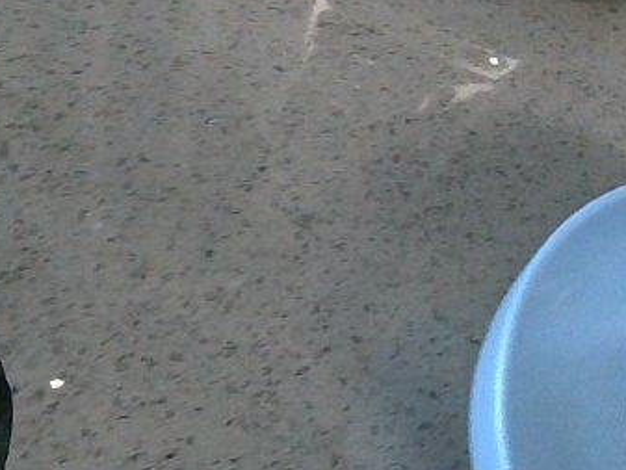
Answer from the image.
Is the point at column 238, row 221 nearer to the point the photo was taken from than the point at column 606, row 58? Reply YES or NO.
Answer: YES
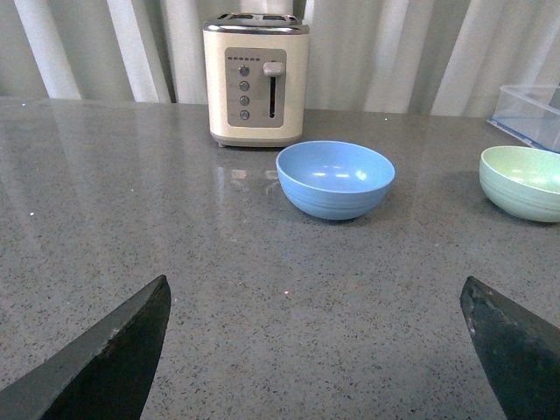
Is the point at column 248, row 108 nearer to the point the photo was taken from than the point at column 441, row 117? Reply YES or NO.
Answer: YES
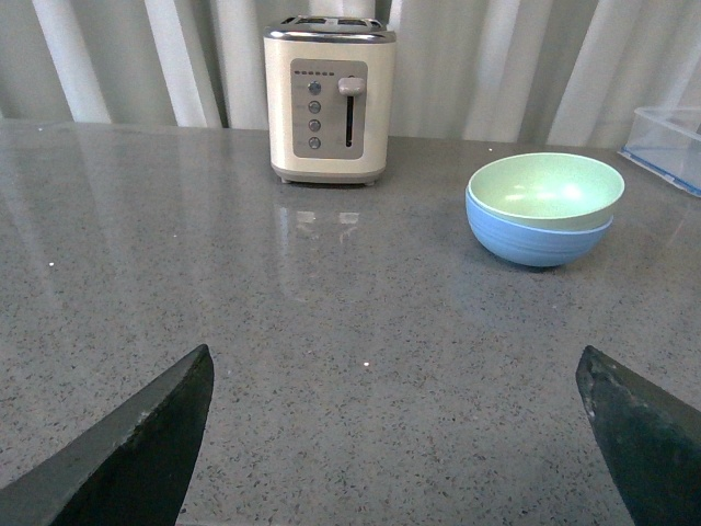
Is the point at column 343, row 151 nearer to the point the photo was taken from than the point at column 108, row 298? Reply YES or NO.
Answer: NO
